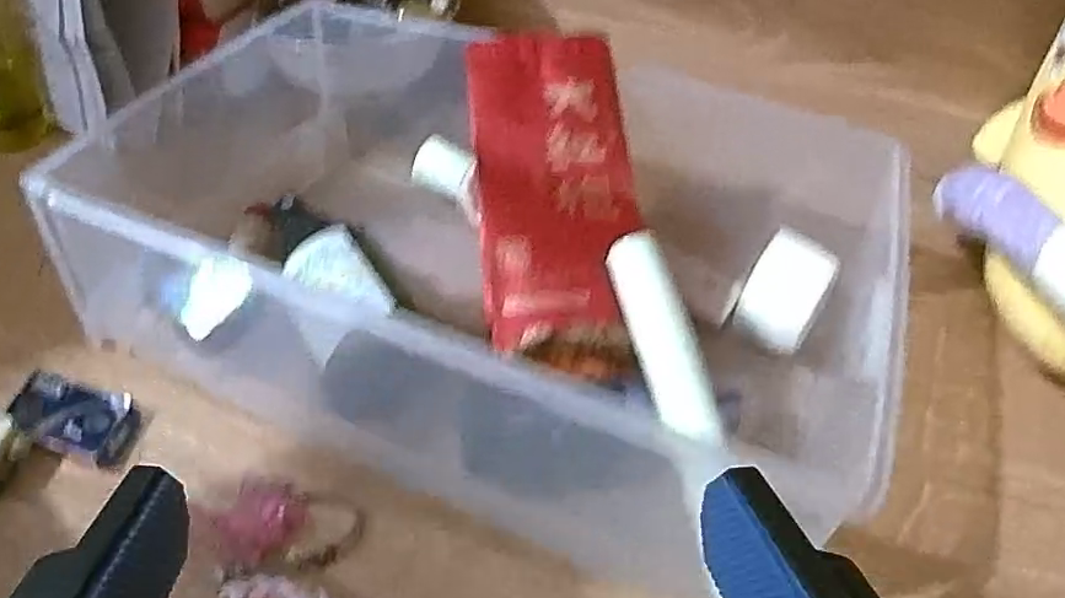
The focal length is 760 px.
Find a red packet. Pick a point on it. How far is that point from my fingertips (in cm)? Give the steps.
Where the fingertips would meet: at (446, 489), depth ≈ 12.9 cm
Red packet: at (552, 184), depth ≈ 25.6 cm
Ahead = object depth - fingertip depth = 25.6 - 12.9 = 12.7 cm
Right of the fingertips ≈ 3.7 cm
Down from the fingertips ≈ -6.9 cm
Straight-line distance = √(ahead² + right² + down²) = √(12.7² + 3.7² + (-6.9)²) = 14.9 cm
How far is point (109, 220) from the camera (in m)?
0.207
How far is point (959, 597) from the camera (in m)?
0.177
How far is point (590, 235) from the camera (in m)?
0.245
